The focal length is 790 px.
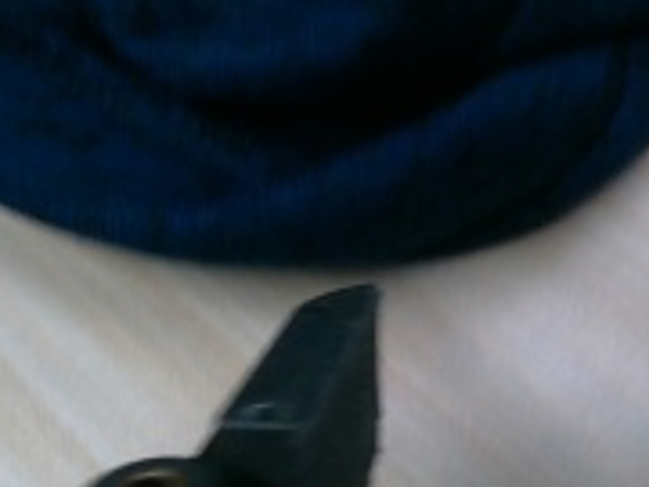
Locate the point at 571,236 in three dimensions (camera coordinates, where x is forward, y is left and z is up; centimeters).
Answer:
(14.3, -4.6, 0.2)

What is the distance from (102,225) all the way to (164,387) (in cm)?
3.5

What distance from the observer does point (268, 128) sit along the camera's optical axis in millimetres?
155

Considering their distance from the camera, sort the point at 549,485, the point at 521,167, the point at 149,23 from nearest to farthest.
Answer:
the point at 549,485 < the point at 521,167 < the point at 149,23

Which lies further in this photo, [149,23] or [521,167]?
[149,23]

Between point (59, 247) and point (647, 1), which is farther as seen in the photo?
point (59, 247)

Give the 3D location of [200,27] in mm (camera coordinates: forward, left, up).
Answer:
(159, 22, 41)

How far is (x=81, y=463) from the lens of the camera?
0.474ft

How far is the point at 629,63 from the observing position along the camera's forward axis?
0.490ft

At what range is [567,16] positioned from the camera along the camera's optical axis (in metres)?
0.14

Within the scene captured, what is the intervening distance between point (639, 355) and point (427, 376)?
3.7 centimetres

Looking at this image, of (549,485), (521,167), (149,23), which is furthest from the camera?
(149,23)

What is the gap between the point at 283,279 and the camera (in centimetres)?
15.3

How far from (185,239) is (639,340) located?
0.09 metres

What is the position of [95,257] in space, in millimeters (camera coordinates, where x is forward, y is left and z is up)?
(166, 43, -3)

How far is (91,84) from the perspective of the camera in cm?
17.0

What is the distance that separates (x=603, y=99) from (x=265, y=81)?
63mm

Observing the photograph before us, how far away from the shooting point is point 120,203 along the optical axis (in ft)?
0.53

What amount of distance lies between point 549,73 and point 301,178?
0.164 feet

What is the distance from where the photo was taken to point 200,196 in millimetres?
156

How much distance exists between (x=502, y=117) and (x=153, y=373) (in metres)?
0.08

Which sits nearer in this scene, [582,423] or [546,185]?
[582,423]

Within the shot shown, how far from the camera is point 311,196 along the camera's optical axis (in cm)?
14.5
